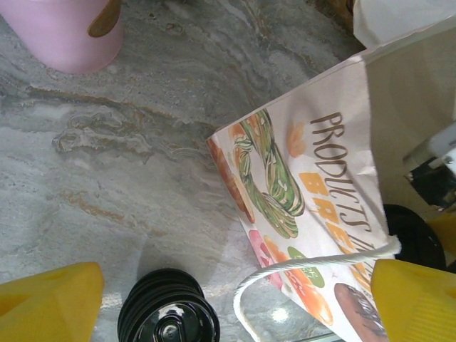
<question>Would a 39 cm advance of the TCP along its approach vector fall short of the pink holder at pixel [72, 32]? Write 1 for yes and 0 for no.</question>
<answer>0</answer>
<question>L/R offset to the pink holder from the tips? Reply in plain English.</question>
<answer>Maybe 13.7 cm left.</answer>
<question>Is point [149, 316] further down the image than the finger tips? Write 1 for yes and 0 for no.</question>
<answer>1.</answer>
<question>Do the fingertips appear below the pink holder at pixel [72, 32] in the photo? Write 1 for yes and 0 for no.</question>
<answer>1.</answer>
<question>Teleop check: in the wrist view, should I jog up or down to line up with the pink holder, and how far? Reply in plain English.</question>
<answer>7.7 cm up.</answer>
